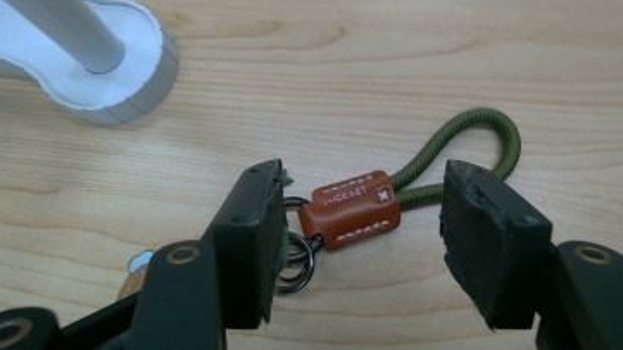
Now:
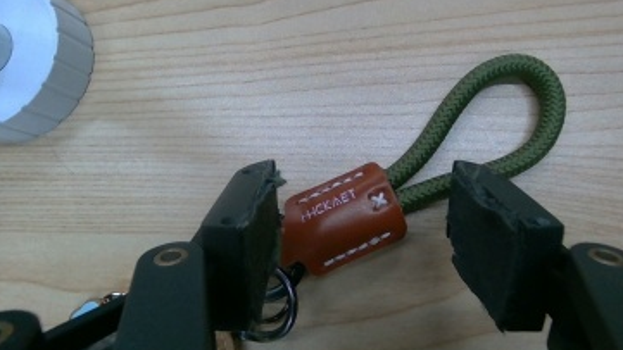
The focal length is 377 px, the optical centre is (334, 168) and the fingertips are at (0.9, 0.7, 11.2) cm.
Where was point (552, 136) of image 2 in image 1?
[510, 167]
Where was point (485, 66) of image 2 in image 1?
[466, 113]
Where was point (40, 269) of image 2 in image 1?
[109, 224]
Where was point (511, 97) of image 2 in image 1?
[483, 138]
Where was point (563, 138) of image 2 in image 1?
[517, 171]
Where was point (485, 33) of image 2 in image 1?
[469, 92]
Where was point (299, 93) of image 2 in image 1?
[329, 116]
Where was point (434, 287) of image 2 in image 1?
[416, 269]
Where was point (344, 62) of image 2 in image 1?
[365, 99]
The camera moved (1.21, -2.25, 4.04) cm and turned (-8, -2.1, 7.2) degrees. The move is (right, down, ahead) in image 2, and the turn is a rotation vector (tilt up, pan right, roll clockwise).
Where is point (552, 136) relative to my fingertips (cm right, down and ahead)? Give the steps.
Match in image 1: (510, 167)
Lens distortion: small
With the camera's turn undone = (510, 167) rotated by (8, 2.1, -7.2) degrees = (525, 90)
Shift in y = 90 − 136 = -46 px
Pixels from centre = 90 − 168 = -78 px
Depth = (focal length × move down − pixels from centre × move ahead) / shift = (377 × (-2.25) − (-78) × 4.04) / (-46) = (-848.25 − (-315.12)) / (-46) = -533.13 / (-46) = 11.6 cm
Right of the camera = (x − centre x) × depth / focal length = (552 − 334) × 11.6 / 377 = 6.7 cm
Down from the camera = (y − centre y) × depth / focal length = (136 − 168) × 11.6 / 377 = -1.0 cm
Offset = (right, down, depth) − fingertips = (6.7, -1.0, 11.6) − (0.9, 0.7, 11.2) = (5.8, -1.7, 0.4) cm
Would closing now pinch that exact spot? no
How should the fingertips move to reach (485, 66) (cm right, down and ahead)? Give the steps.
Match in image 1: (466, 113)
Lens distortion: small
With the camera's turn undone = (466, 113) rotated by (8, 2.1, -7.2) degrees = (475, 39)
Shift in y = 39 − 66 = -27 px
Pixels from centre = 39 − 168 = -129 px
Depth = (focal length × move down − pixels from centre × move ahead) / shift = (377 × (-2.25) − (-129) × 4.04) / (-27) = (-848.25 − (-521.16)) / (-27) = -327.09 / (-27) = 12.1 cm
Right of the camera = (x − centre x) × depth / focal length = (485 − 334) × 12.1 / 377 = 4.8 cm
Down from the camera = (y − centre y) × depth / focal length = (66 − 168) × 12.1 / 377 = -3.3 cm
Offset = (right, down, depth) − fingertips = (4.8, -3.3, 12.1) − (0.9, 0.7, 11.2) = (3.9, -4.0, 0.9) cm
Would closing now pinch that exact spot? no
